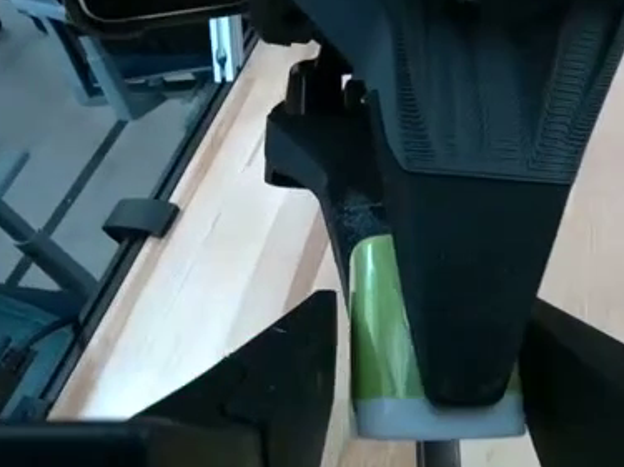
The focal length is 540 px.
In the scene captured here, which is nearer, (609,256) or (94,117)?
(609,256)

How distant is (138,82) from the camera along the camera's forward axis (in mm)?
1240

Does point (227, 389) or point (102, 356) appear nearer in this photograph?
point (227, 389)

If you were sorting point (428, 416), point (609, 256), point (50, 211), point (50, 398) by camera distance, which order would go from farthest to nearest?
point (50, 211), point (50, 398), point (609, 256), point (428, 416)

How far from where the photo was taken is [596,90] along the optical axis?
0.069 metres

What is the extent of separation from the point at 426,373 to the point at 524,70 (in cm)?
4.6

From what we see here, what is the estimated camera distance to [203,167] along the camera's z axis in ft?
1.350

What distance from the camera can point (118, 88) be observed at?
1.234m

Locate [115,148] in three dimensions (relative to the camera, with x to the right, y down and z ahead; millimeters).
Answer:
(-609, -267, 1770)

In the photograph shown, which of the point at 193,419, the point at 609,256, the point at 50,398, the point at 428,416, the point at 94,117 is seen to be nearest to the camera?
the point at 193,419

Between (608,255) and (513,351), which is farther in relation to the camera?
(608,255)

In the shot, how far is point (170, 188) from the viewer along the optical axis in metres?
0.410

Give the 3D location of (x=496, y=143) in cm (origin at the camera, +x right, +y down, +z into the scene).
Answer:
(2.5, -1.2, 7.2)

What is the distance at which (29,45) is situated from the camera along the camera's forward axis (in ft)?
8.462

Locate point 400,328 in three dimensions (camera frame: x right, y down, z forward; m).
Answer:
(0.015, 0.016, 0.089)

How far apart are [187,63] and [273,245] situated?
3.050 feet

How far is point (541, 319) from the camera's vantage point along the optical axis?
88 millimetres

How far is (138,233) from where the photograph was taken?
15.51 inches

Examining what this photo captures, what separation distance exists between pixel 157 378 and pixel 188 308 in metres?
0.044

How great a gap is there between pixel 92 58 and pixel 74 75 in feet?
0.392

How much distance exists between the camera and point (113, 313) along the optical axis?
1.187 feet

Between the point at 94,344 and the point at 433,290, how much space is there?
0.320 m

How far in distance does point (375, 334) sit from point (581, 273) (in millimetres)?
192
